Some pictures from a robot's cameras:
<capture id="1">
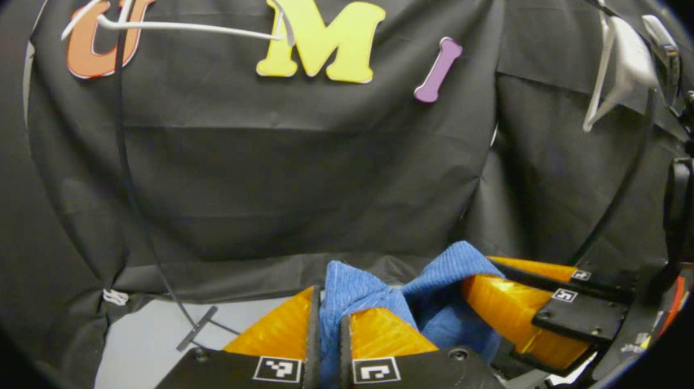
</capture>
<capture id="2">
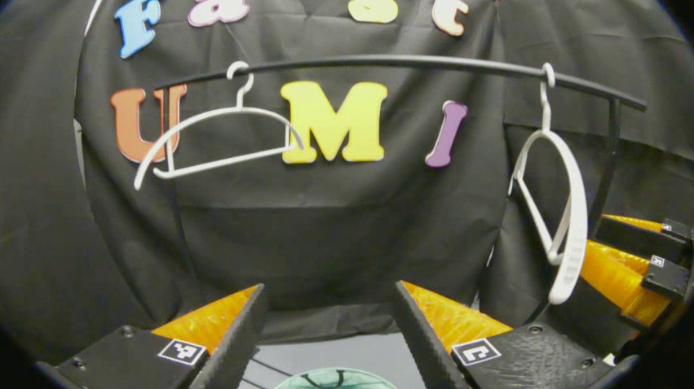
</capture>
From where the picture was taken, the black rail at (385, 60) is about 248 mm away.
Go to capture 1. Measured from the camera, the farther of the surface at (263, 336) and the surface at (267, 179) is the surface at (267, 179).
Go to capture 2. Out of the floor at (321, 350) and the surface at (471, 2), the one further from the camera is the floor at (321, 350).
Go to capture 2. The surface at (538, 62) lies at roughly 612 mm from the camera.
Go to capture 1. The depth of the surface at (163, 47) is 401 mm.
